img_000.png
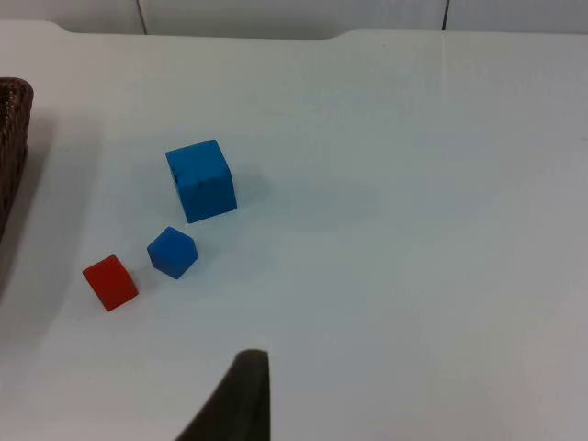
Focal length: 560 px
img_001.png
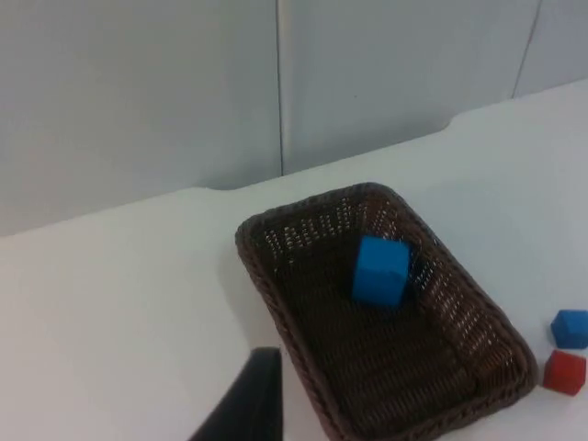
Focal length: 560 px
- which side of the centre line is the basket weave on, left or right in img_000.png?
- Left.
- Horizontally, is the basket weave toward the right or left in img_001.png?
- Right.
